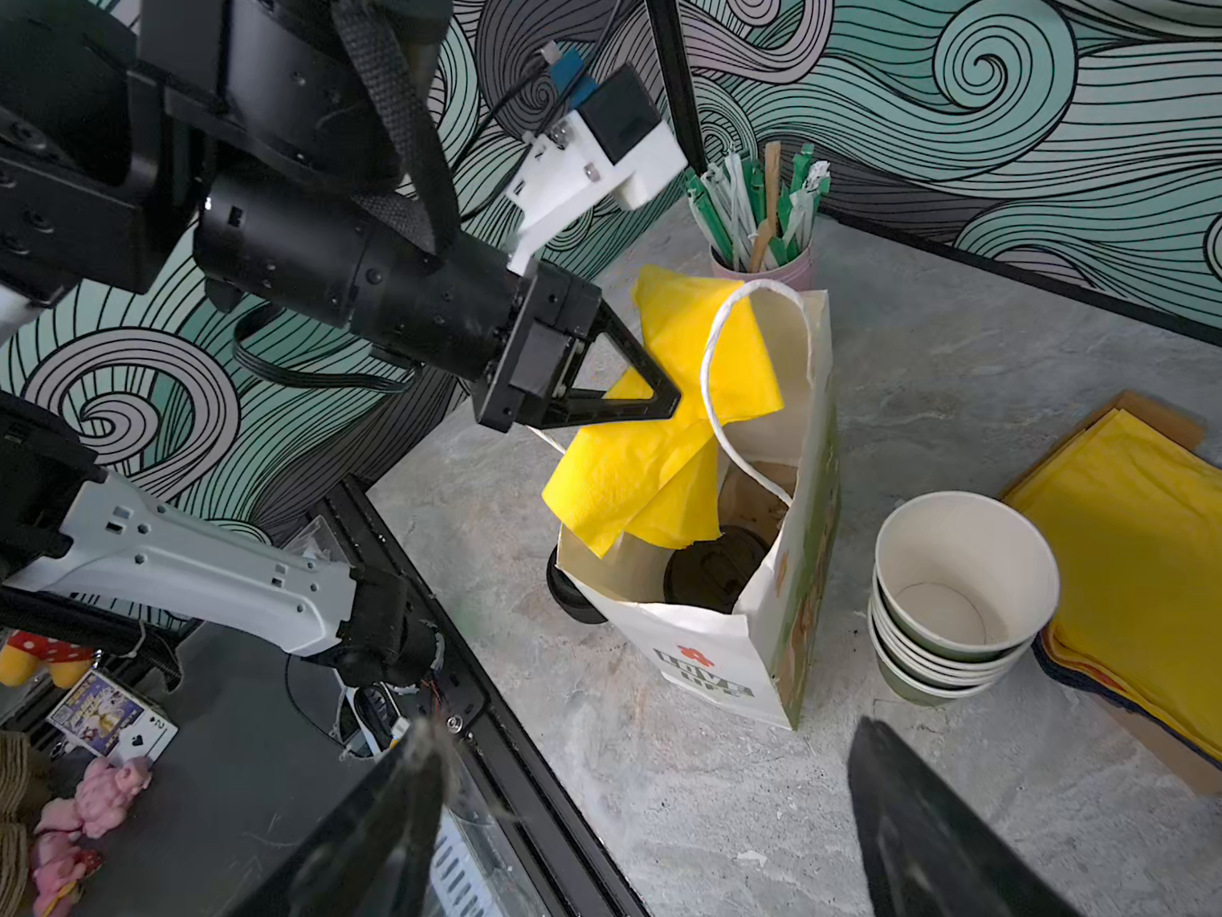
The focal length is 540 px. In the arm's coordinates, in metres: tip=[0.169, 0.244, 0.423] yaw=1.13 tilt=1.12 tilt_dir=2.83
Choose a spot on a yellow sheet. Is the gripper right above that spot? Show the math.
Yellow sheet: pixel (644, 476)
Going straight down, the gripper lands at: (779, 847)
Error right in the picture ≈ -0.033 m
Error up in the picture ≈ 0.148 m
Picture right, in the arm's axes = (cos(yaw), sin(yaw)) = (cos(1.13), sin(1.13)) = (0.427, 0.904)
Picture up, in the arm's axes = (-sin(yaw), cos(yaw)) = (-0.904, 0.427)
Move = error right · picture right + error up · picture up = -0.033 · (0.427, 0.904) + 0.148 · (-0.904, 0.427) = (-0.148, 0.033) m
Target = tip + move = (0.169, 0.244) + (-0.148, 0.033) = (0.021, 0.277) m
Length of the move = √((-0.148)² + 0.033²) = 0.152 m
Lined up (within 0.02 m)? 0.152 ≥ 0.02, so no
